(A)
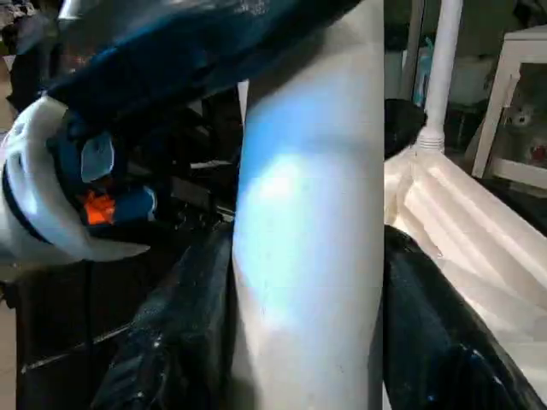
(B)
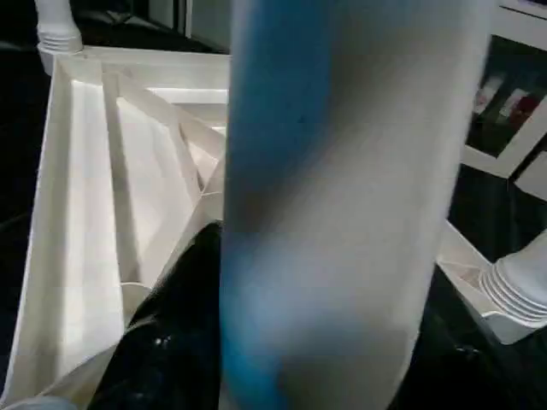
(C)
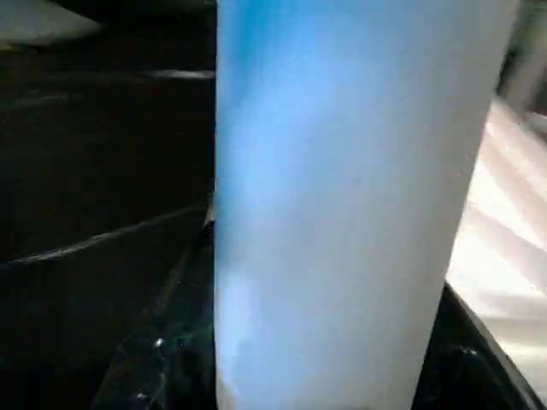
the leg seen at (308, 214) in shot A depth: 84 mm
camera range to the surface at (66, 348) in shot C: 226 mm
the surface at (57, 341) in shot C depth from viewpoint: 226 mm
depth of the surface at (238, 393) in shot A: 79 mm
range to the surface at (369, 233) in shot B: 56 mm
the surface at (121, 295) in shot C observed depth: 252 mm
